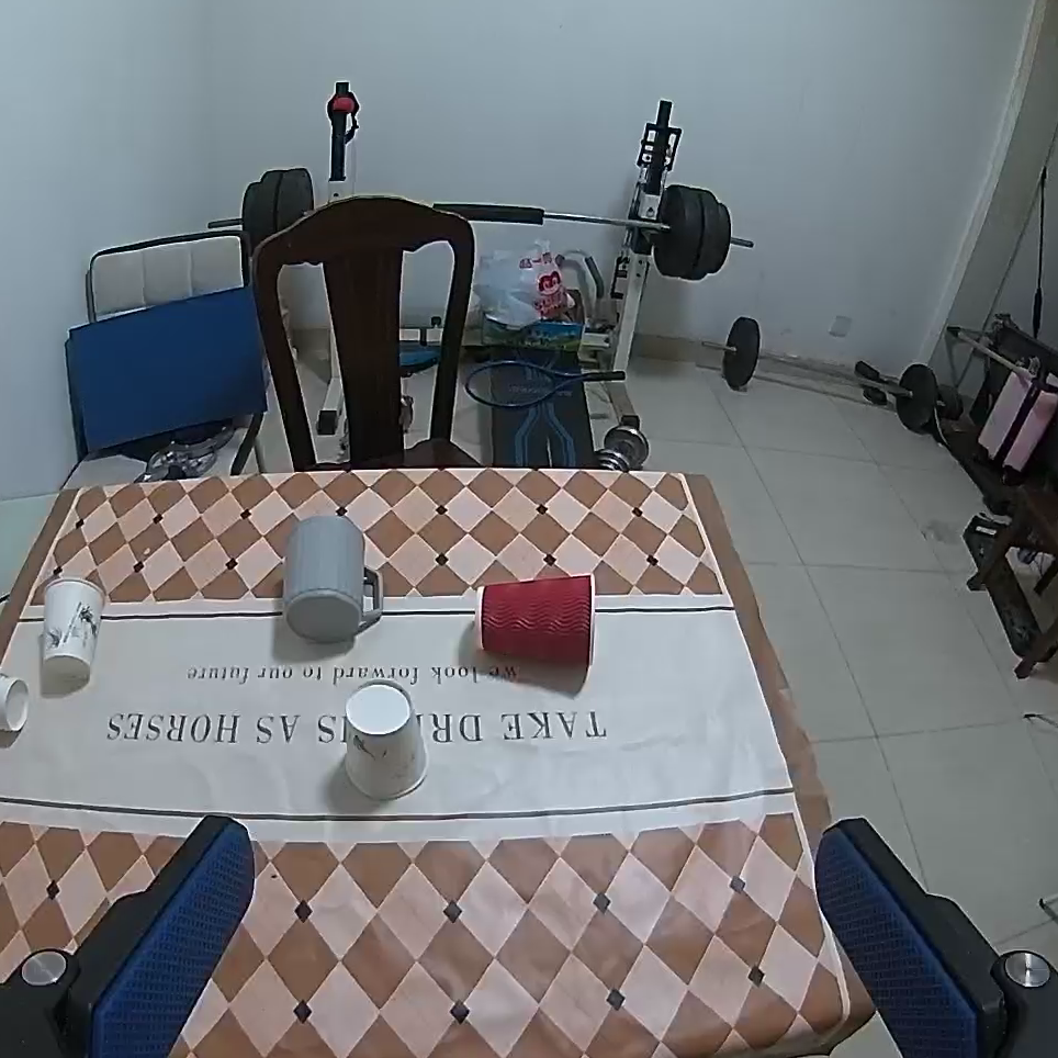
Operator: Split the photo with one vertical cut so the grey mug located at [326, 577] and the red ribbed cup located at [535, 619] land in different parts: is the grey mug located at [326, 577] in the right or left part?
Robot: Left
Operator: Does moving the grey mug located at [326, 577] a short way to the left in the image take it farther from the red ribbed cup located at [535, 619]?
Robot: Yes
